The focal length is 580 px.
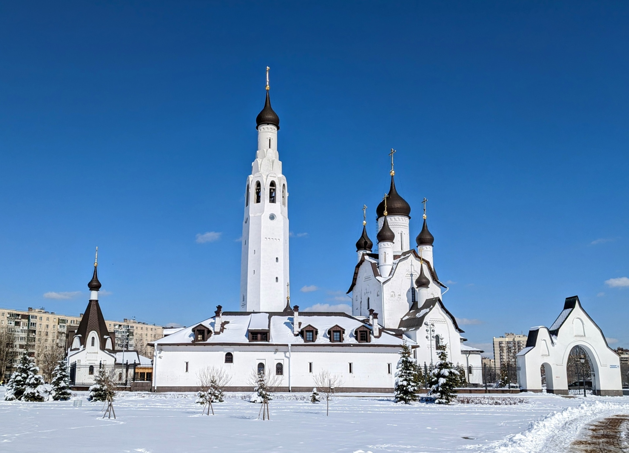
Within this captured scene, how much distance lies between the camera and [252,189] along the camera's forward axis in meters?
53.0

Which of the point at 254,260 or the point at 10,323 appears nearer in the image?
the point at 254,260

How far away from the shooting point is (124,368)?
4772cm

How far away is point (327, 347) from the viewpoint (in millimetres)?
35312

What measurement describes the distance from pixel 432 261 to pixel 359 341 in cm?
2236

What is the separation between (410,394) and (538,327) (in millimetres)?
12951

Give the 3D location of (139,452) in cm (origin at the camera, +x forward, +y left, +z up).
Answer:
(1201, 361, -465)

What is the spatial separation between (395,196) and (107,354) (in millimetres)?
29623

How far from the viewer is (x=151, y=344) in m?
35.7

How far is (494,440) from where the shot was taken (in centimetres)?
1415

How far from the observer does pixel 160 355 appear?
34.7 meters

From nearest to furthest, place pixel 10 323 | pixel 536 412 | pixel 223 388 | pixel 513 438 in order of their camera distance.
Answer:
pixel 513 438 → pixel 536 412 → pixel 223 388 → pixel 10 323

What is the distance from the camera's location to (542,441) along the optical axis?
1372cm

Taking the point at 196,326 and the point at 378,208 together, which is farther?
the point at 378,208

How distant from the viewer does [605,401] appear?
28391mm

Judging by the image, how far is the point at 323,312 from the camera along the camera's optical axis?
132 feet

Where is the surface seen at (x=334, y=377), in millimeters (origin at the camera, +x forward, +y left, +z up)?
(32094, -1125, -8328)

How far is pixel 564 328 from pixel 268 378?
59.7 ft

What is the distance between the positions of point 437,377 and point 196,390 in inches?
590

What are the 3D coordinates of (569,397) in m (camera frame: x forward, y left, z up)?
(31.58, -13.81, -9.24)

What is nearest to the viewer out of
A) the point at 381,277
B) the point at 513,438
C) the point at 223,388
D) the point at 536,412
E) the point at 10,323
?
the point at 513,438

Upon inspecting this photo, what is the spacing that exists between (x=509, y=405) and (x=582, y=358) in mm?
13568

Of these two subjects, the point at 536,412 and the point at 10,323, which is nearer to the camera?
the point at 536,412
